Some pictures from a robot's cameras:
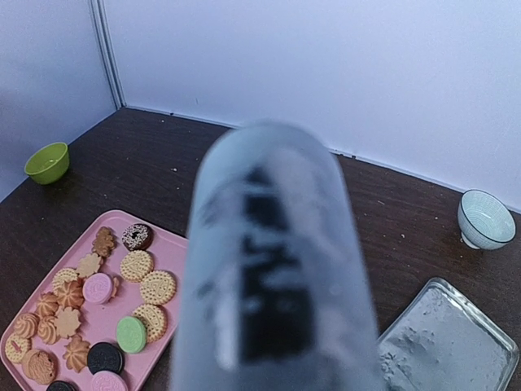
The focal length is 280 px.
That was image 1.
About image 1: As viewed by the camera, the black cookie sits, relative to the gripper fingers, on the left.
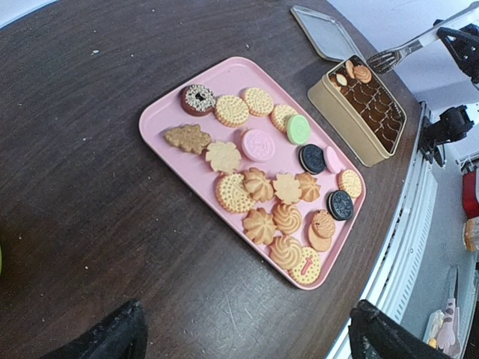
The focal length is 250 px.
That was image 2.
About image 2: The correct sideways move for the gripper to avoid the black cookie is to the left.
